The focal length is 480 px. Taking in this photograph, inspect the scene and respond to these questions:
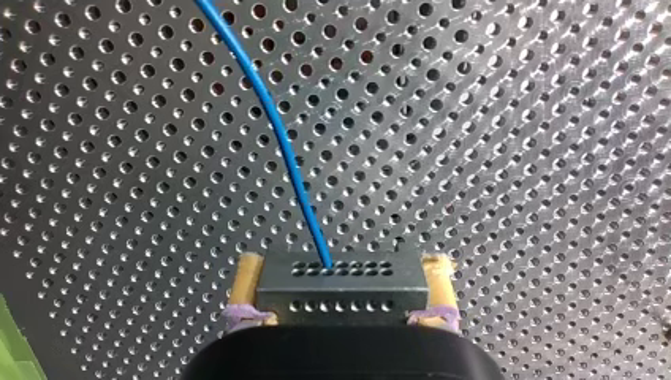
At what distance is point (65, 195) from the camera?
1.142 feet

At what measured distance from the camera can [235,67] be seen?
30.7 cm

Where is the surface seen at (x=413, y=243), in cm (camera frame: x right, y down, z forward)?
(5.9, 3.0, 36.5)

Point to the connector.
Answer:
(341,288)

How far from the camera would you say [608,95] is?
0.316 meters

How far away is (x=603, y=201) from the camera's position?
35.0 centimetres

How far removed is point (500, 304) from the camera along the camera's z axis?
0.391m

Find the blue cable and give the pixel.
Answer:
(277, 124)

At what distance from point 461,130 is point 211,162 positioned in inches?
6.89

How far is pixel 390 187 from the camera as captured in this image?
34.4cm

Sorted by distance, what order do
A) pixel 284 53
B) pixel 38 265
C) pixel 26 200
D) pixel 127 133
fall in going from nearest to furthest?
1. pixel 284 53
2. pixel 127 133
3. pixel 26 200
4. pixel 38 265

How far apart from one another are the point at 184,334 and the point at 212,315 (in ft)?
0.103

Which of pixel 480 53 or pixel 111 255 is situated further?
pixel 111 255

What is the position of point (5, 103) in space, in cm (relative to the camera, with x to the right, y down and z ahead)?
(-22.2, -6.7, 31.9)

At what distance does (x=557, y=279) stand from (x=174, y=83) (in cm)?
32.3

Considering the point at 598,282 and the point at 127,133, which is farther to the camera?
the point at 598,282

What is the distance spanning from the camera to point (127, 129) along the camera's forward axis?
32.5 centimetres

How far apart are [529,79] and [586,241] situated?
13.8cm

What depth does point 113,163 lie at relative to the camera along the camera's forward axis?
0.336m
